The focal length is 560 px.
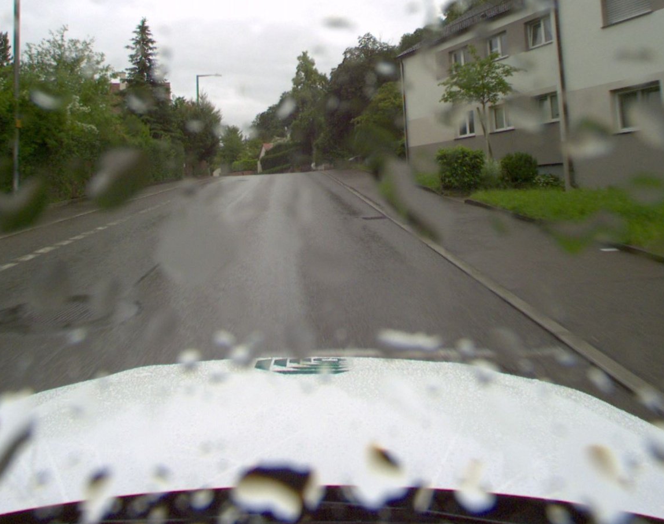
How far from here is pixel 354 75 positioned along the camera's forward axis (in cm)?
3785

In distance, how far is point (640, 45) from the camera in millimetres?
13240

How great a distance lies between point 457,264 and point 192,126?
35234 mm

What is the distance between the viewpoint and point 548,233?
349 inches

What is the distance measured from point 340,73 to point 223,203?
29.2 metres

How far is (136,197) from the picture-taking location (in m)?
19.8

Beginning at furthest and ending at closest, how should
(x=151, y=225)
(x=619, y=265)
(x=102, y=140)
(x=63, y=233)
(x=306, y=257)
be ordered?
(x=102, y=140), (x=151, y=225), (x=63, y=233), (x=306, y=257), (x=619, y=265)

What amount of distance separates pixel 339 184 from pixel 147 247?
15.2 m

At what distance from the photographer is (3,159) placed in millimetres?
13577

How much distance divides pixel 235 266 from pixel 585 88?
38.3ft

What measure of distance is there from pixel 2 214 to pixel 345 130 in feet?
106

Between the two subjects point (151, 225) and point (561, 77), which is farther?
point (561, 77)

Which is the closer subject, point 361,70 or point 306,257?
point 306,257

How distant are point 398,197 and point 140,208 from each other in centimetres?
740

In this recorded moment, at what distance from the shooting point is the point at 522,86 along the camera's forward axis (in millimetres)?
18332

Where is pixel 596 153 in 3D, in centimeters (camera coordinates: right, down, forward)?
(683, -284, 1480)

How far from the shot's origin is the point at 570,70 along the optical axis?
15.0 metres

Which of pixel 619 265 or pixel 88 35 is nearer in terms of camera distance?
pixel 619 265

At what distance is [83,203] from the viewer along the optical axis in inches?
692

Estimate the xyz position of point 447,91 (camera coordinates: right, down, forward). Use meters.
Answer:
(4.18, -6.11, 19.93)

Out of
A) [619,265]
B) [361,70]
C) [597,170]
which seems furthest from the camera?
[361,70]

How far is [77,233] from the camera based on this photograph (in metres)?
10.9

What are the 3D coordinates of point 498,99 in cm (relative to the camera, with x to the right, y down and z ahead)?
(598, -582, 2000)
